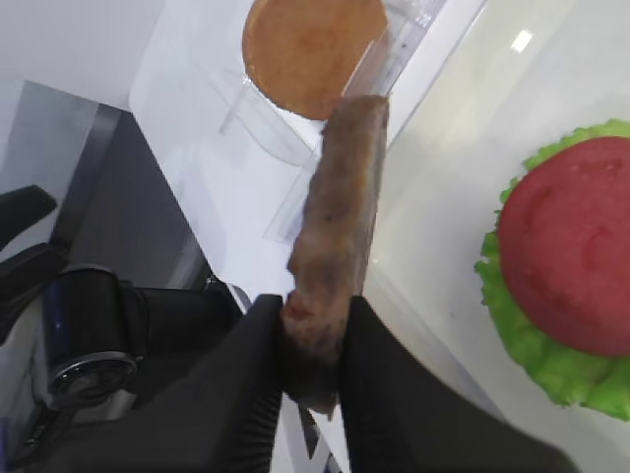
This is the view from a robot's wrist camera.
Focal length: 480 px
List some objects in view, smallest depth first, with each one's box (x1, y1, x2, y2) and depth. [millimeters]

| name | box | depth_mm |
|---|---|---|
| green lettuce leaf | [474, 119, 630, 421] | 192 |
| white tray | [367, 0, 630, 473] | 249 |
| brown round patty | [243, 0, 388, 120] | 291 |
| clear plastic holder | [264, 0, 446, 244] | 314 |
| clear plastic holder | [211, 71, 322, 167] | 392 |

